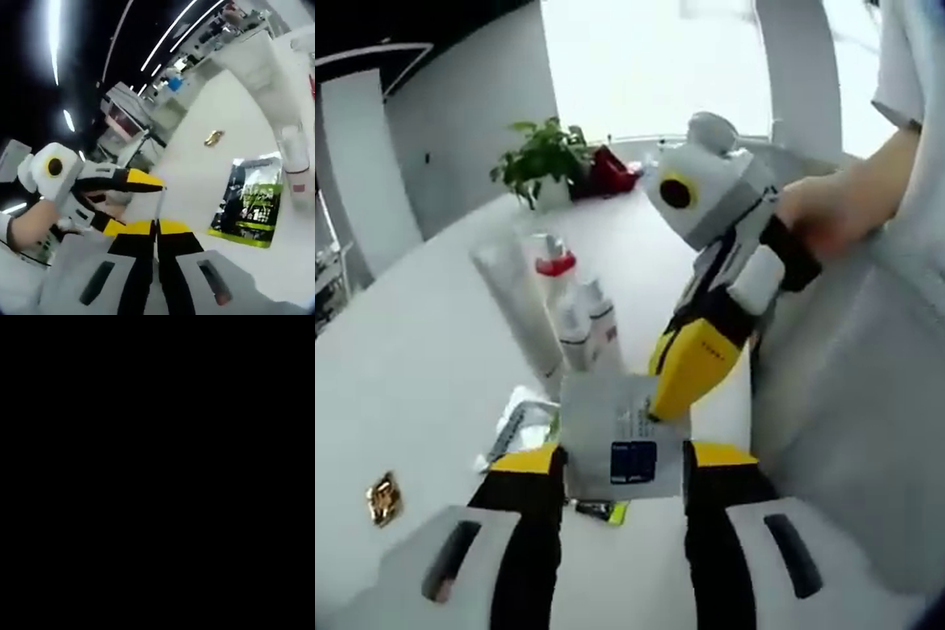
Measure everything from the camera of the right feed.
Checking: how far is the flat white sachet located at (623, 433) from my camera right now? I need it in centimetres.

approx. 12 cm

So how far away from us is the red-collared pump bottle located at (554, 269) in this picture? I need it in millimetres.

approx. 271 mm

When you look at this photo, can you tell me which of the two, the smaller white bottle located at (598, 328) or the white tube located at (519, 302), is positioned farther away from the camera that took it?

the smaller white bottle

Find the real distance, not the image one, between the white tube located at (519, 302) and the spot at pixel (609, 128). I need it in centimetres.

approx. 232 cm

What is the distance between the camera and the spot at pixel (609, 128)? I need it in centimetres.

approx. 195 cm

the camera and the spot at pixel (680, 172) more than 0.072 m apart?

yes

